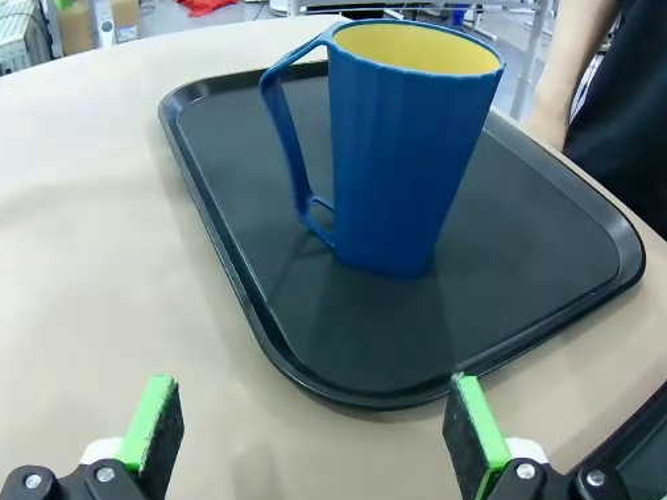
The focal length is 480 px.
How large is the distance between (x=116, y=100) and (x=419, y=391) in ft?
1.238

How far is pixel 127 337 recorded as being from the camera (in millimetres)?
217

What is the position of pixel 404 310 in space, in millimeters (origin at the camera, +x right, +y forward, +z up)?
(36, 239, -31)

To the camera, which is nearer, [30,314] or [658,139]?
[30,314]

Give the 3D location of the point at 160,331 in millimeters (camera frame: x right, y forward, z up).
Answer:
(-85, 222, -40)

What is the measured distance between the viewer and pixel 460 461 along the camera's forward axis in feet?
0.380

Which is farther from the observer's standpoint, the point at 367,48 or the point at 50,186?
the point at 50,186

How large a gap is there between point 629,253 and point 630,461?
0.490 feet

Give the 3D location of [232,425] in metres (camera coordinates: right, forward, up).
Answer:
(-0.042, 0.189, -0.074)

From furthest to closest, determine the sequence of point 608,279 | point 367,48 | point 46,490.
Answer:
point 608,279, point 367,48, point 46,490

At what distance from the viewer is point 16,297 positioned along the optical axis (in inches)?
8.95

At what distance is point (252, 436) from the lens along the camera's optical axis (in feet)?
0.611

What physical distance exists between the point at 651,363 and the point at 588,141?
251 mm

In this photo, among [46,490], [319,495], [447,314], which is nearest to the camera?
[46,490]

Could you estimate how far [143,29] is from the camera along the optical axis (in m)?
3.263

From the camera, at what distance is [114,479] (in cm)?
8.3

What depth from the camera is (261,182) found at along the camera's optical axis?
31.1 centimetres

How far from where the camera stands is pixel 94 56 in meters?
0.501

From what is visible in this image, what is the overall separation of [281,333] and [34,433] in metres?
0.127

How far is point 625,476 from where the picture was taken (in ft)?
0.560

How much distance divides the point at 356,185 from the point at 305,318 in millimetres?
69

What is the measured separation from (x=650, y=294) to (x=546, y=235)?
8.3cm
